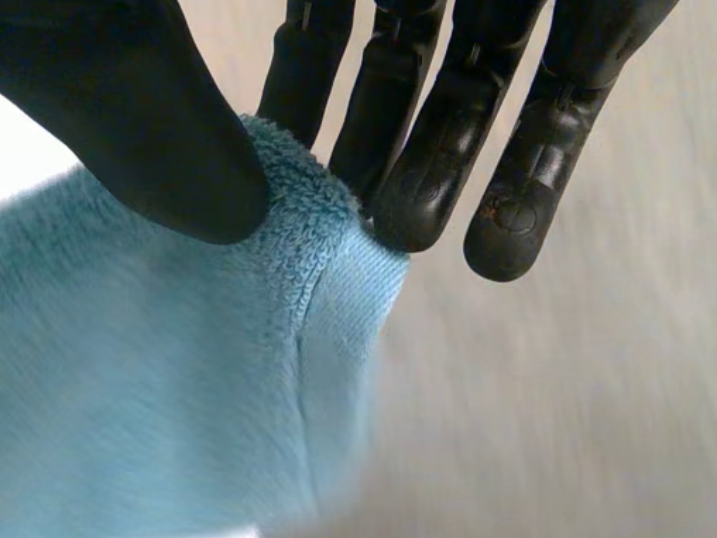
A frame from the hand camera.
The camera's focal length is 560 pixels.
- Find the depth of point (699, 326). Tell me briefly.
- Approximately 498mm.
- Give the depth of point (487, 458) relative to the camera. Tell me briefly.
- Looks like 501mm.
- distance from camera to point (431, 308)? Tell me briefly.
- I'd say 493mm.
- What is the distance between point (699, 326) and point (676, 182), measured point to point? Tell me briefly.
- Looks like 127mm.
